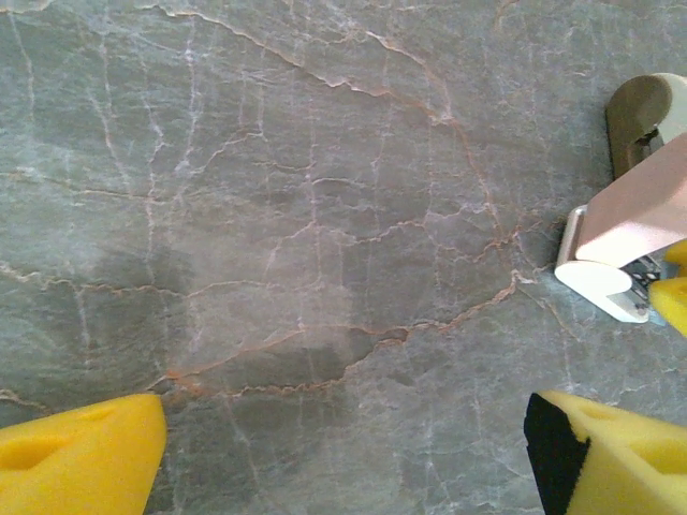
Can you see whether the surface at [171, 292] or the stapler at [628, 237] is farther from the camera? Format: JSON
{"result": "stapler at [628, 237]"}
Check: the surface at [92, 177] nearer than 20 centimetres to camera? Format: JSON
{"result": true}
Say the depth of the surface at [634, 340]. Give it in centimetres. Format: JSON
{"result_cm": 19.3}
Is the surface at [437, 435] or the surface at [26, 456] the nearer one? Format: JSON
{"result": "surface at [26, 456]"}
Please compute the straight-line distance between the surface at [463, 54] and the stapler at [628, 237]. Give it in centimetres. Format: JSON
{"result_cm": 8.9}
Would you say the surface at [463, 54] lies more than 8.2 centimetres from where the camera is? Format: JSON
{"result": true}
